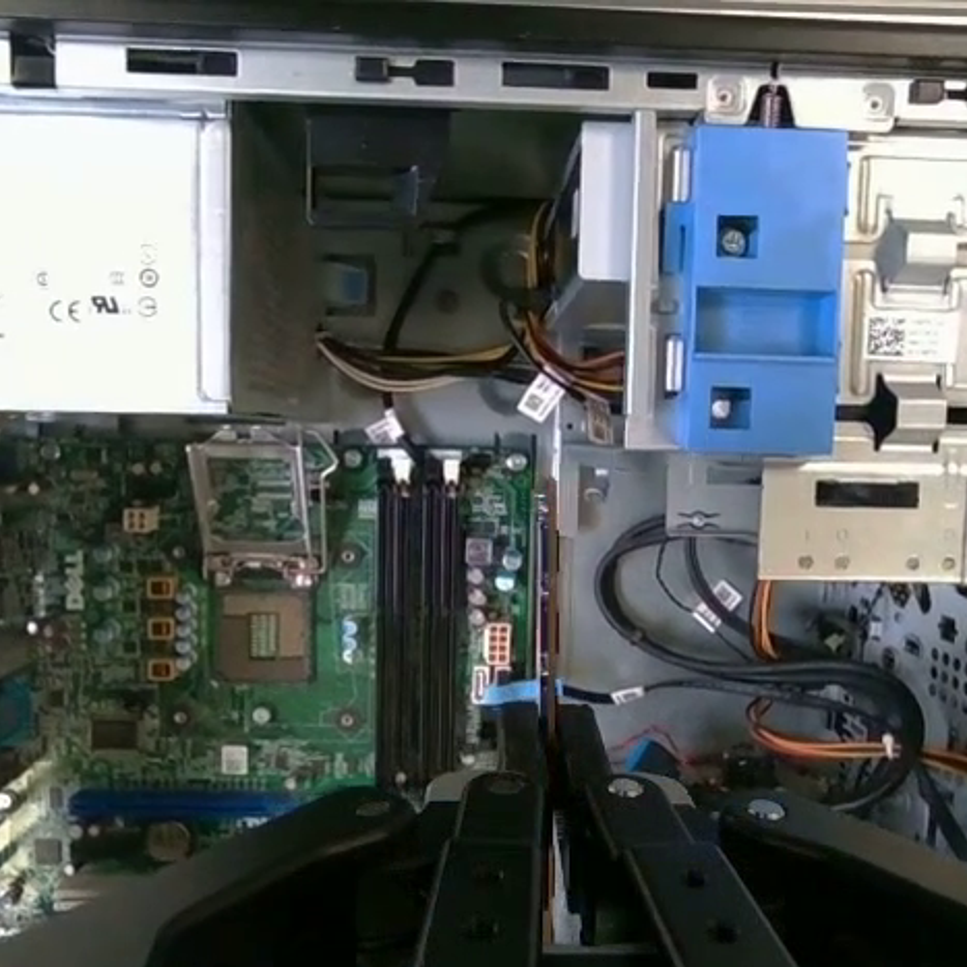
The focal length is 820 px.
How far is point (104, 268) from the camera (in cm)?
21.3
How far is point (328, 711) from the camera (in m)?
0.372
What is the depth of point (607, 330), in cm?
31.2
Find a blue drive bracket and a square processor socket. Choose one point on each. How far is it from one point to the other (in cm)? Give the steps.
Blue drive bracket: pixel (752, 243), depth ≈ 20.9 cm
Square processor socket: pixel (261, 626), depth ≈ 36.6 cm
Gap across the image ≈ 20.9 cm
Depth gap = 36.6 − 20.9 = 15.7 cm
Distance = √(gap across the image² + depth gap²) = √(20.9² + 15.7²) = 26.1 cm
